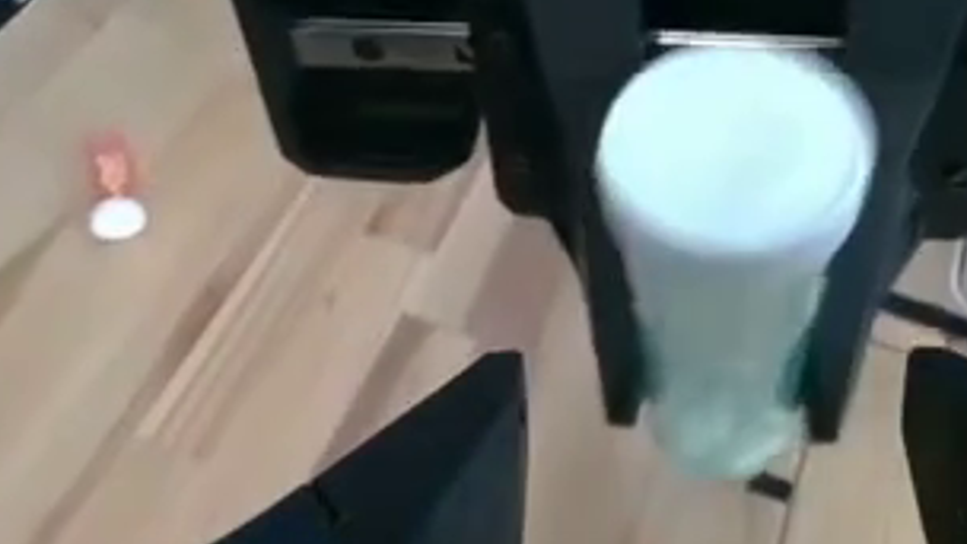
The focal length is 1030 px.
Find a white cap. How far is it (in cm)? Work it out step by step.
Location: (736, 135)
Edge pixels: (603, 134), (871, 172)
Apparent size = √((871 - 603)² + (172 - 134)²) = 271 px
Actual size ≈ 2.6 cm
Depth = focal length · actual size / apparent size = 1030 · 2.6 / 271 = 9.9 cm
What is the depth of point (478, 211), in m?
0.604
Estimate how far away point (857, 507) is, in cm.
37.1
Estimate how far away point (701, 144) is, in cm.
10.0
